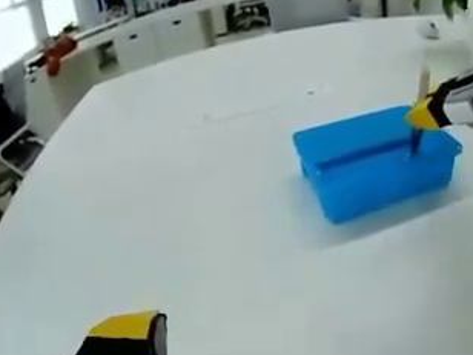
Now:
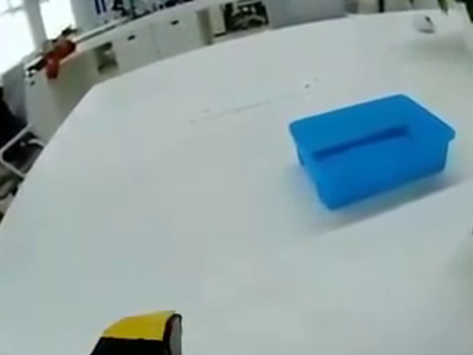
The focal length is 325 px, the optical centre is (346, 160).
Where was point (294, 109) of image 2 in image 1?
[297, 118]
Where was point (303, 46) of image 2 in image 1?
[306, 51]
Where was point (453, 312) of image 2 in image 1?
[459, 331]
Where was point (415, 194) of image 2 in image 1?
[421, 209]
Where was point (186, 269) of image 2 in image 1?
[187, 282]
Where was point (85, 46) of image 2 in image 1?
[86, 44]
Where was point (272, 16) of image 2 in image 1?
[275, 17]
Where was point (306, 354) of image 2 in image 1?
out of view
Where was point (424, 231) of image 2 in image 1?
[430, 247]
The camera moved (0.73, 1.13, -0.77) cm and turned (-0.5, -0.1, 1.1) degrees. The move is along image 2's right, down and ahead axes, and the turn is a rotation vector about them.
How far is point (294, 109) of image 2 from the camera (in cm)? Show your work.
In image 1: (297, 118)
Lens distortion: small
Corrected for the turn = (297, 118) rotated by (0.5, 0.1, -1.1) degrees = (297, 116)
Parallax in y = 116 − 109 = 7 px, too small to triangulate
Depth ≈ 54.1 cm
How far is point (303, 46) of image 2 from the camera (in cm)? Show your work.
In image 1: (306, 51)
Lens distortion: too large to triangulate
Depth ≈ 84.1 cm
